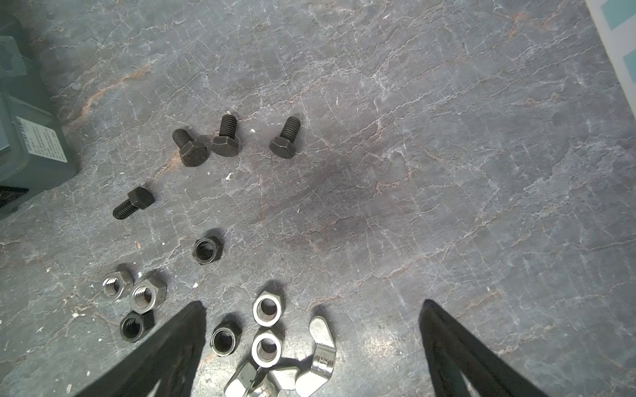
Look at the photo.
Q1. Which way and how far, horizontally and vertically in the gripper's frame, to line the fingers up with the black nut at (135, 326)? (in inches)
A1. left 5.8 / down 3.7

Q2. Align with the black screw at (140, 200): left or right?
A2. left

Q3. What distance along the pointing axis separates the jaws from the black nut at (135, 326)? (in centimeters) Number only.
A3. 6.0

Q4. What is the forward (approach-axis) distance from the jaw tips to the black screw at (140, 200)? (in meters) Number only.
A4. 0.110

